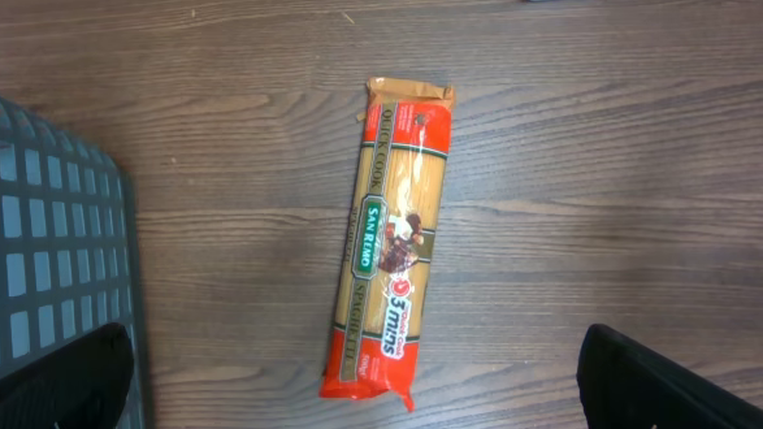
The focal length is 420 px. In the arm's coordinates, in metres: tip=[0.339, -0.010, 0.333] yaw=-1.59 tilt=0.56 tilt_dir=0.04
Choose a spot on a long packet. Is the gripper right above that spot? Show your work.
Long packet: at (394, 215)
Where the gripper would land: (357, 266)
Error right in the image ≈ 0.036 m
Error up in the image ≈ 0.050 m
Image right, in the arm's axes = (cos(yaw), sin(yaw)) = (cos(-1.59), sin(-1.59)) = (-0.019, -1.000)
Image up, in the arm's axes = (-sin(yaw), cos(yaw)) = (1.000, -0.019)
Move = error right × image right + error up × image up = 0.036 × (-0.019, -1.000) + 0.050 × (1.000, -0.019) = (0.049, -0.037) m
Target = tip + move = (0.339, -0.010) + (0.049, -0.037) = (0.388, -0.047) m
Length of the move = √(0.049² + (-0.037)²) = 0.061 m
Lined up (within 0.02 m)? 0.061 ≥ 0.02, so no
